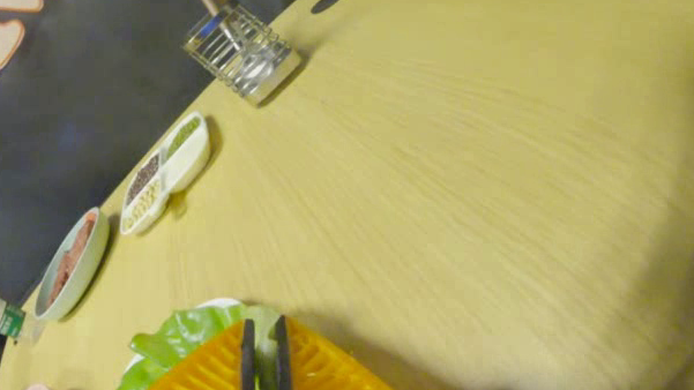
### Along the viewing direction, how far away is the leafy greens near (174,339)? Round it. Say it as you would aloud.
eighteen centimetres

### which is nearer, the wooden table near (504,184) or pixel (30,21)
the wooden table near (504,184)

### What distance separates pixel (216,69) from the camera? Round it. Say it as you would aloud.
thirty-three centimetres

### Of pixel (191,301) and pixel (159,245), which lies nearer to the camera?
pixel (191,301)

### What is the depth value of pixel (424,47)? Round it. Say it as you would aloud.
twenty-four centimetres

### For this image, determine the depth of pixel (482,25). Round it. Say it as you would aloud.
twenty-one centimetres

